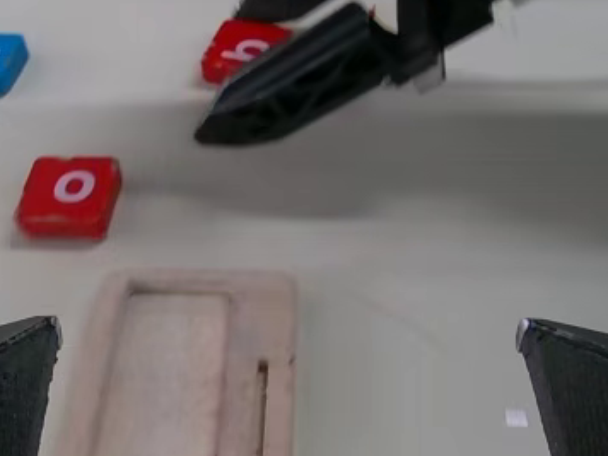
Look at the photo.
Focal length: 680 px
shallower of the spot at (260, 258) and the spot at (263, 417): The spot at (263, 417).
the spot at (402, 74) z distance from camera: 8.6 inches.
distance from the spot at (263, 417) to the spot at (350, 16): 4.9 inches.
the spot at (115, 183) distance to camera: 8.8 inches.
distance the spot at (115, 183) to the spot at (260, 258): 2.3 inches.
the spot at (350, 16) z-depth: 8.5 inches.
